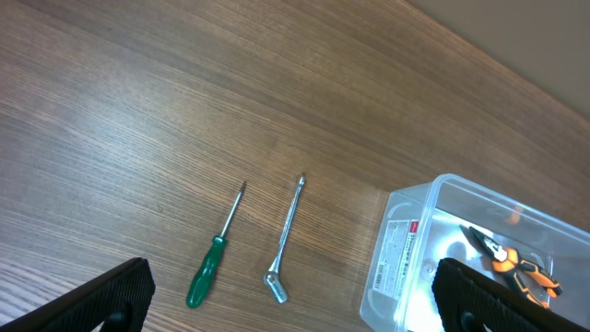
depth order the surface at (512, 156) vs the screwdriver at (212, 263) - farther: surface at (512, 156)
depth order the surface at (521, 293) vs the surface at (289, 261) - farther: surface at (521, 293)
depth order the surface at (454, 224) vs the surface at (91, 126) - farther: surface at (454, 224)
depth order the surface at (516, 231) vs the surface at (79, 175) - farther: surface at (516, 231)
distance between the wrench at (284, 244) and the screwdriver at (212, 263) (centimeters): 8.1
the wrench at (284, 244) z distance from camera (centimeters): 34.2
